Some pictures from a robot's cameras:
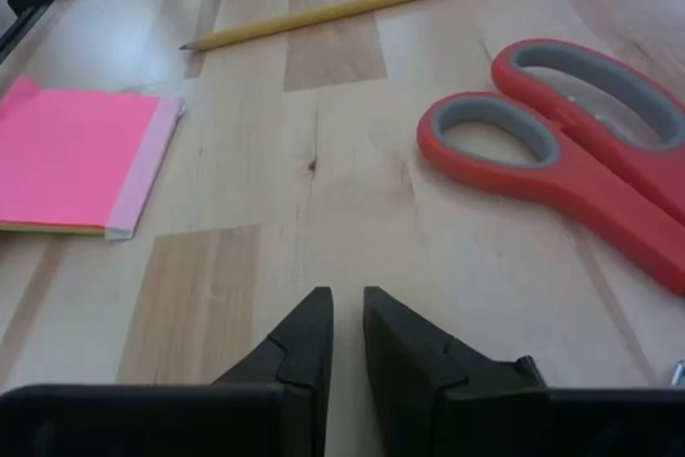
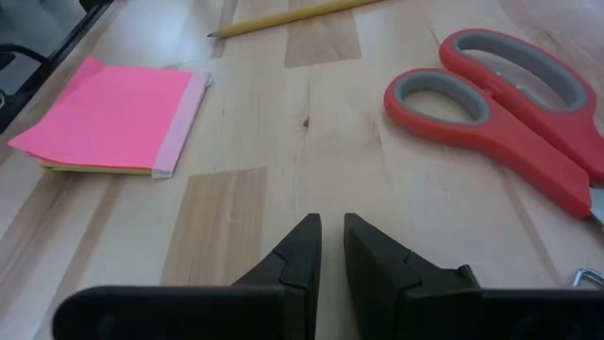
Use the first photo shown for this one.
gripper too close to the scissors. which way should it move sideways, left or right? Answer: Left.
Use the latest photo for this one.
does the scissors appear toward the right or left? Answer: Right.
